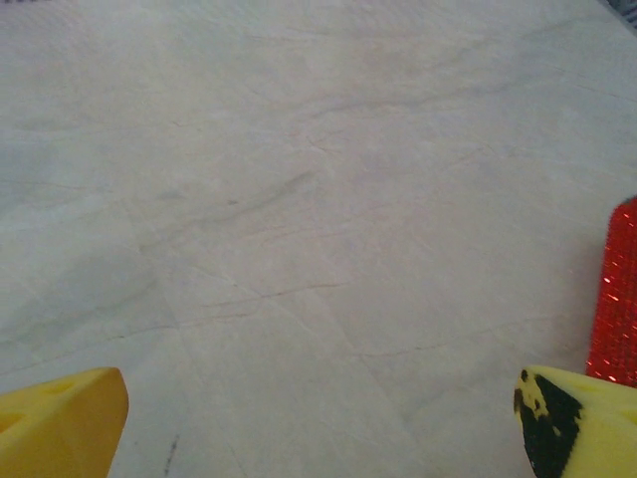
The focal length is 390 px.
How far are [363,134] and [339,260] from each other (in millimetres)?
88

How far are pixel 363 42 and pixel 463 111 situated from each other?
10.2 centimetres

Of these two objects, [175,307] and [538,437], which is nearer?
[538,437]

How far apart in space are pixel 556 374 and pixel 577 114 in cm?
21.2

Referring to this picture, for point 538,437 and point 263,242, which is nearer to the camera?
point 538,437

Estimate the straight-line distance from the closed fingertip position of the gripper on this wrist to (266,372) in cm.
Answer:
6.3

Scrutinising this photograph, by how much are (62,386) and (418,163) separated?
0.613 feet

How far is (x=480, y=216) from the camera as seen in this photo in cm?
19.1

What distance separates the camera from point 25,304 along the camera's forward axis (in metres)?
0.173

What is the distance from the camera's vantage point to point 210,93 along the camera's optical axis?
260mm

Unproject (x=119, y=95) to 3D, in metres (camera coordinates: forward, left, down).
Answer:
(0.263, 0.132, -0.099)

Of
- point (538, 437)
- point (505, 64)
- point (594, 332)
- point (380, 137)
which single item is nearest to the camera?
point (538, 437)

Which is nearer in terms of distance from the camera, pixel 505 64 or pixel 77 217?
pixel 77 217

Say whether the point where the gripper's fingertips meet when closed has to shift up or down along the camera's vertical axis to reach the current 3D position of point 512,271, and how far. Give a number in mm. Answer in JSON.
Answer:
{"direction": "up", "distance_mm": 21}

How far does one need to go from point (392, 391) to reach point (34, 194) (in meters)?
0.211

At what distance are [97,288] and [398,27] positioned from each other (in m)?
0.278

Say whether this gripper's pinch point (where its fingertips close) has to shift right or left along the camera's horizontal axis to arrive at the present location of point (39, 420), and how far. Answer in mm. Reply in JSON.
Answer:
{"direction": "left", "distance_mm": 48}

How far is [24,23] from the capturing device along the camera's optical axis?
332 mm

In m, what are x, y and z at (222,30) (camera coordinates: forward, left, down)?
(0.310, 0.073, -0.168)

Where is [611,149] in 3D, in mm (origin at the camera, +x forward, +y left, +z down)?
(214, -165, -50)

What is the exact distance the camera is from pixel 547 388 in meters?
0.080

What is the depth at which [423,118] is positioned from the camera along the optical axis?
0.236 metres

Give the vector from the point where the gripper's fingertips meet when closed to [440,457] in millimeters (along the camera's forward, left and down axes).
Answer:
(39, -42, 39)

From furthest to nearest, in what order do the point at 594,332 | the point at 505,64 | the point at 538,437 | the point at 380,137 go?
the point at 505,64 → the point at 380,137 → the point at 594,332 → the point at 538,437

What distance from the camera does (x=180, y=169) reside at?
0.218m

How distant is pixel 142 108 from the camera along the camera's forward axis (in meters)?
0.254

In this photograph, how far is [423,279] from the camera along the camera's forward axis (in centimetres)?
17.2
